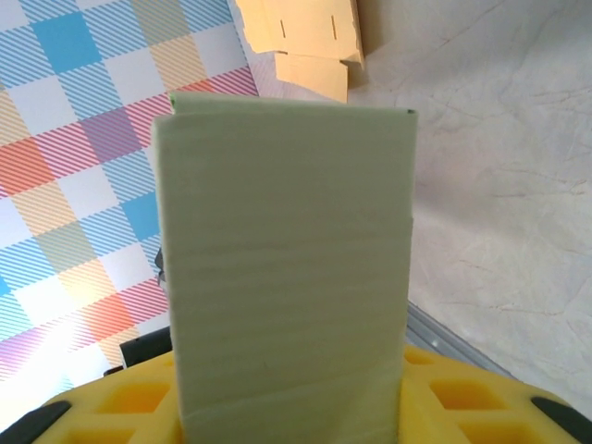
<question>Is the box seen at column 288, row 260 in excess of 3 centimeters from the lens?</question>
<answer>Yes</answer>
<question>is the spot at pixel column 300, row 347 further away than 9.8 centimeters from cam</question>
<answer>No</answer>
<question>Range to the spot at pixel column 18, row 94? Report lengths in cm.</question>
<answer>65.3</answer>
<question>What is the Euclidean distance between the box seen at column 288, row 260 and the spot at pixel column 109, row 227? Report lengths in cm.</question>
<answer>77.9</answer>
